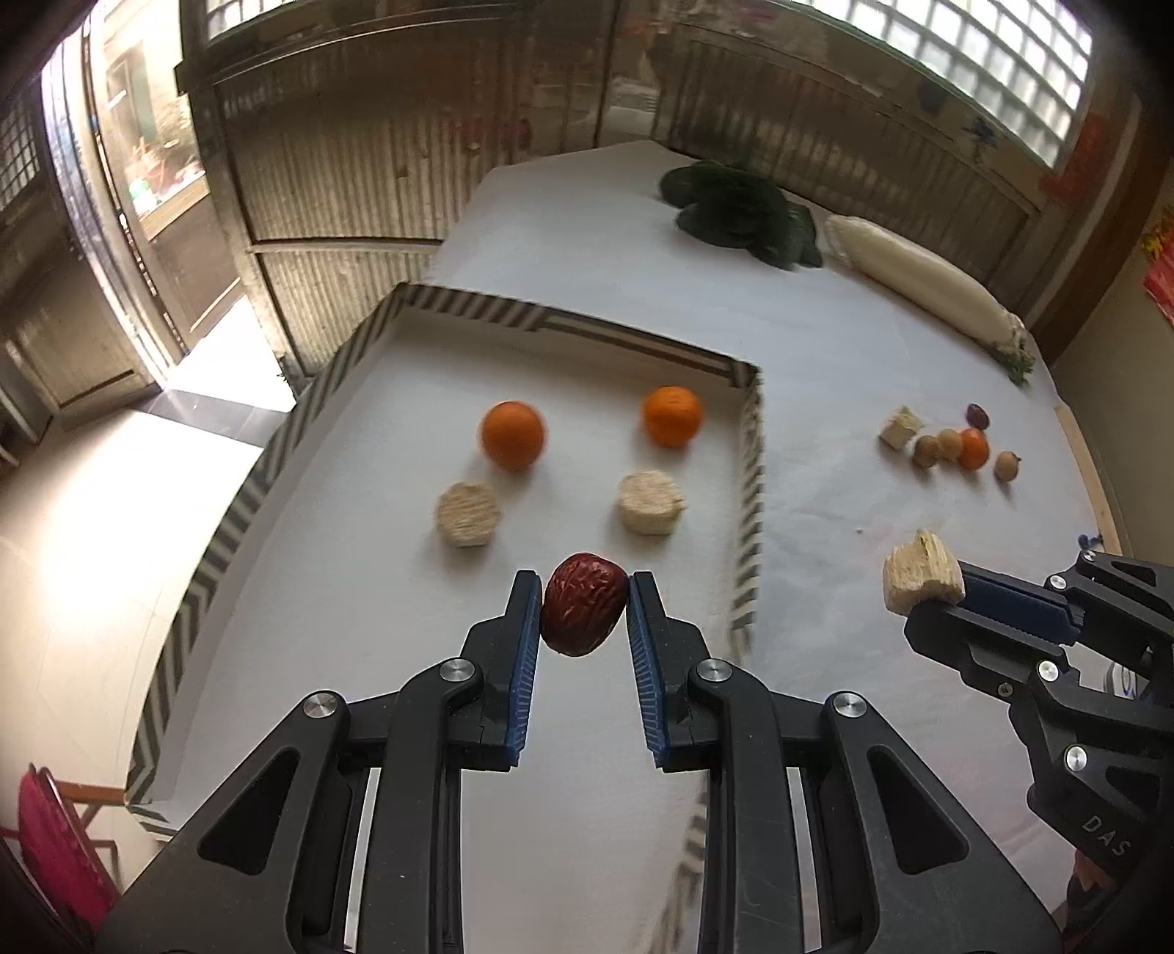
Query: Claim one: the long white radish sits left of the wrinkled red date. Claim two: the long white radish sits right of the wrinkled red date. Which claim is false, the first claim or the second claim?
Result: the first claim
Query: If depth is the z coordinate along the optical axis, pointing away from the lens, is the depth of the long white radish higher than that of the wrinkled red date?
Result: yes
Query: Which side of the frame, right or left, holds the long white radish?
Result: right
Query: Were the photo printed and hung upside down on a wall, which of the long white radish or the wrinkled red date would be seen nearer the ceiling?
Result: the wrinkled red date
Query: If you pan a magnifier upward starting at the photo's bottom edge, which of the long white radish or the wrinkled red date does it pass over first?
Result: the wrinkled red date
